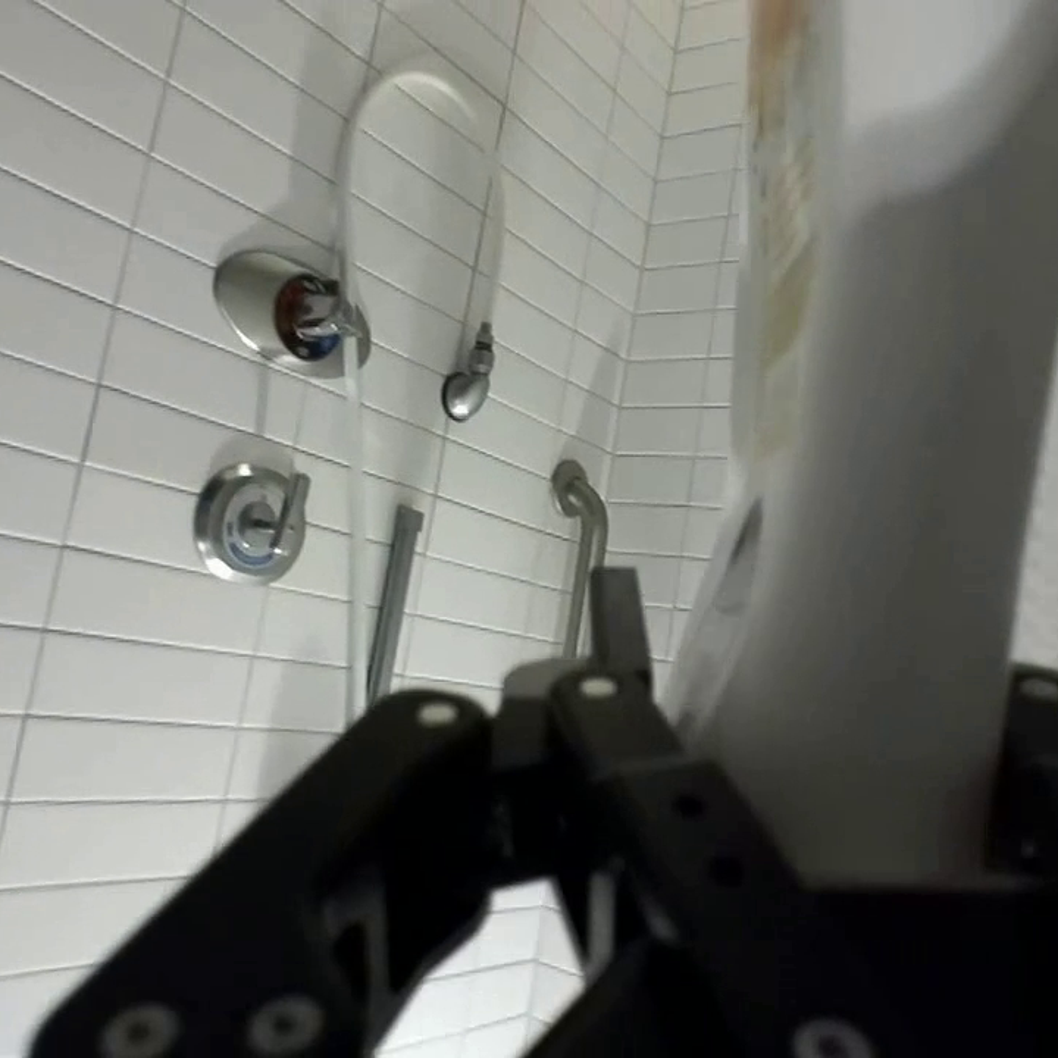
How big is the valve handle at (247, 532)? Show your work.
Real size ≈ 12.1 cm
Endpoints: (243, 580), (255, 463)
Size in pixels = √((255 − 243)² + (580 − 463)²) = 118 px
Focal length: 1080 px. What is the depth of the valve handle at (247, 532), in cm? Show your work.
Distance = focal length × real size / size in pixels = 1080 × 12.1 / 118 = 110.7 cm
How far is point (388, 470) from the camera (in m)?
1.28
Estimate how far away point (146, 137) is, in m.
1.01
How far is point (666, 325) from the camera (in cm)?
166.9
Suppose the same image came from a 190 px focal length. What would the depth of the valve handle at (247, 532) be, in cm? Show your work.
Distance = focal length × real size / size in pixels = 190 × 12.1 / 118 = 19.5 cm
